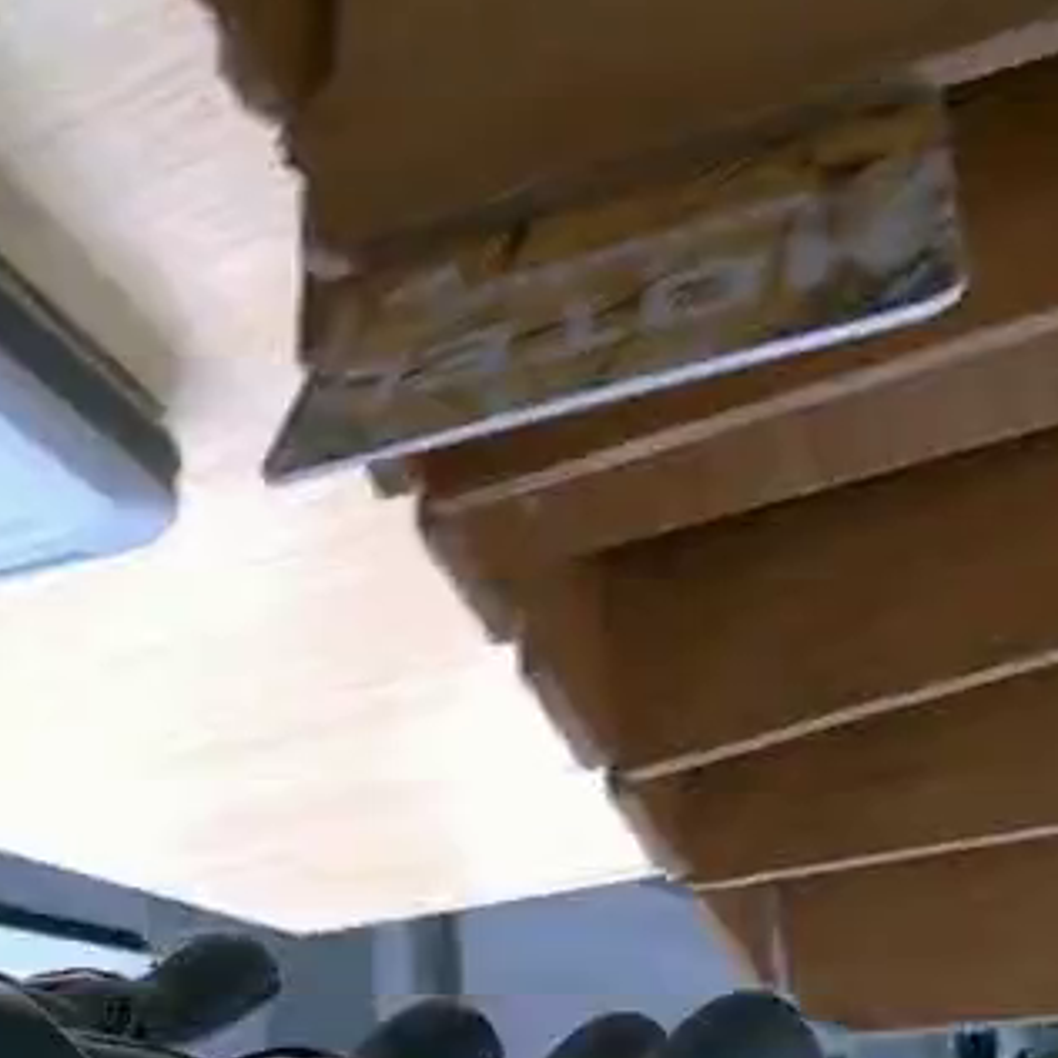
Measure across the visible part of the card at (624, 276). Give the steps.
True size ≈ 5.6 cm
Opposite edges: (306, 360), (957, 190)
Apparent size = √((957 - 306)² + (360 - 190)²) = 673 px
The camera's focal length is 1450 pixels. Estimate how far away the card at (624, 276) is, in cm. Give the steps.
Distance = focal length × true size / apparent size = 1450 × 5.6 / 673 = 12.1 cm
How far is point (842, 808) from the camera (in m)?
0.204
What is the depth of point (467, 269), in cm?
13.0
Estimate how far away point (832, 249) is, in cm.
10.5
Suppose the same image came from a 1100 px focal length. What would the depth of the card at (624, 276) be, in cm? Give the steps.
Distance = focal length × true size / apparent size = 1100 × 5.6 / 673 = 9.2 cm
